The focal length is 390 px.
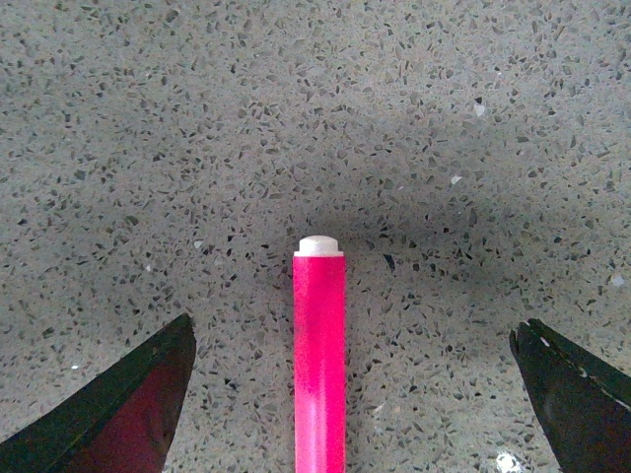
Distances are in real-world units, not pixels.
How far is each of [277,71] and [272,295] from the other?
72mm

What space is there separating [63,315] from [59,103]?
7.2 centimetres

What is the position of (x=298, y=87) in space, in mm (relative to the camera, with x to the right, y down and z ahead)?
(-6, -50, 126)

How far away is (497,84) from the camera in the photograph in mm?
122

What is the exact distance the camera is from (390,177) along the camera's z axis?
12.4 cm

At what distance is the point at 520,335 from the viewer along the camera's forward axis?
3.95 inches

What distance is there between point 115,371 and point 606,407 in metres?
0.09

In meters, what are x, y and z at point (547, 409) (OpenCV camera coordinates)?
(0.051, 0.037, 0.086)

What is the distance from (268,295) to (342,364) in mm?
32

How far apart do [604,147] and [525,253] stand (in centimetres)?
4.1

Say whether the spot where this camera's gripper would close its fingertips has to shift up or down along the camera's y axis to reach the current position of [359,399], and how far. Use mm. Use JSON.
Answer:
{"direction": "down", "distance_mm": 28}

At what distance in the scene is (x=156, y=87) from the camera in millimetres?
129

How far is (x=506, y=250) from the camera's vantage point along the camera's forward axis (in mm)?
122

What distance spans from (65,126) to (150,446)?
10.8 cm

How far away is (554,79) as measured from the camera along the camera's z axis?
4.77 inches

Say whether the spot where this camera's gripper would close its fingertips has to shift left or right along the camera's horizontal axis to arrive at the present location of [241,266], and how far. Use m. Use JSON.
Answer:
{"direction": "left", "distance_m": 0.032}

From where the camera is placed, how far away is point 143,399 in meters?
0.08

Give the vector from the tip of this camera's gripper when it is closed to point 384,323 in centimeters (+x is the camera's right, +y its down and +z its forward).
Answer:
(1.4, 0.4, 2.4)

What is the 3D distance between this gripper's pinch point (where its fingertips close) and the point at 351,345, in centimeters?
2.7

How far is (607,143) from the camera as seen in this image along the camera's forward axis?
0.12 m

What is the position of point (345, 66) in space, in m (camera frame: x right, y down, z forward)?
(0.009, -0.056, 0.125)

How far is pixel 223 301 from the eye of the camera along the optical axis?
128 mm
